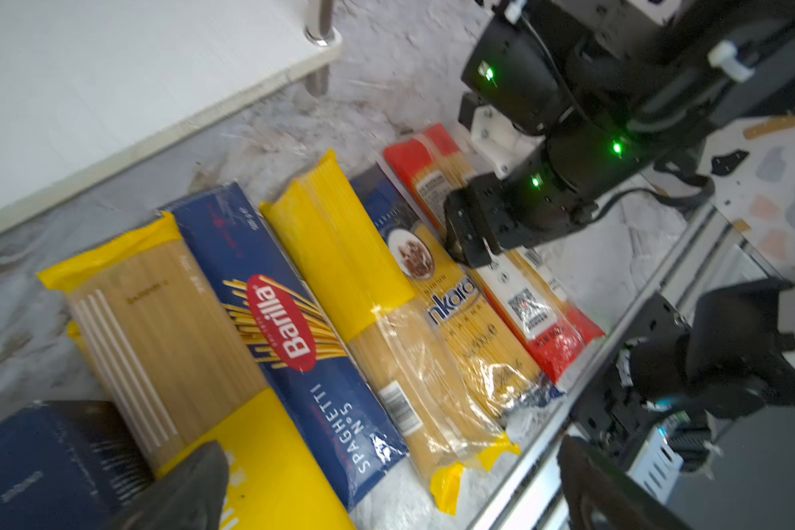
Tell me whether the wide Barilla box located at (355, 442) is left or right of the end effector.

Confirmed: left.

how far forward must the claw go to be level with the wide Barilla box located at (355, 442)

10.4 cm along the approach axis.

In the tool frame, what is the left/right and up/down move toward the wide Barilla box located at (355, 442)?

Go 2.9 cm to the left and 13.3 cm down.

